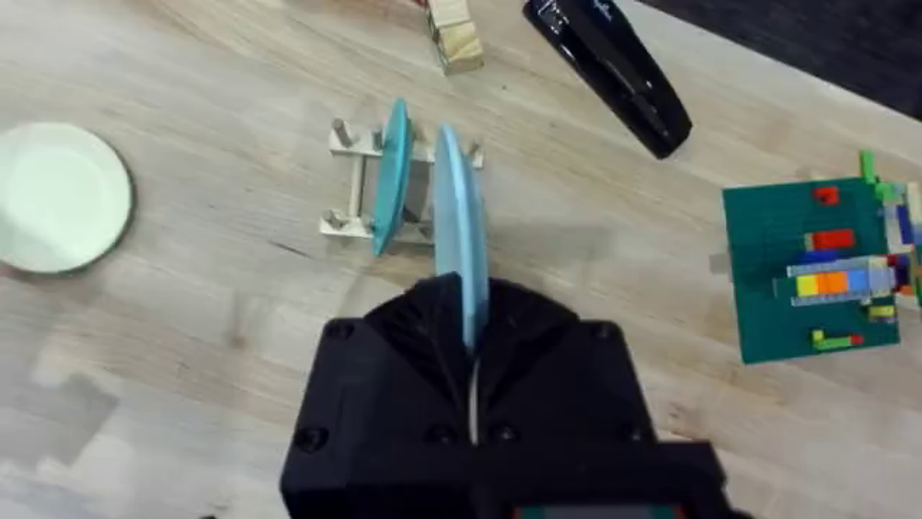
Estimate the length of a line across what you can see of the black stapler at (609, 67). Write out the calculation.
True size ≈ 5.8 cm
Edges: (590, 86), (638, 41)
Apparent size = √((638 − 590)² + (86 − 41)²) = 66 px
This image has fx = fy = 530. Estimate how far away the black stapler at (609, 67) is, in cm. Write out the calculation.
Distance from the camera = focal length × true size ÷ apparent size = 530 × 5.8 ÷ 66 = 46.6 cm
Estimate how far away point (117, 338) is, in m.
0.41
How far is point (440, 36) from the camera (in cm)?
42.8
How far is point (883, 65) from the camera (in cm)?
153.4
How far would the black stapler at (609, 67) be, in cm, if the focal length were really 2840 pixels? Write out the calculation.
Distance from the camera = focal length × true size ÷ apparent size = 2840 × 5.8 ÷ 66 = 249.6 cm
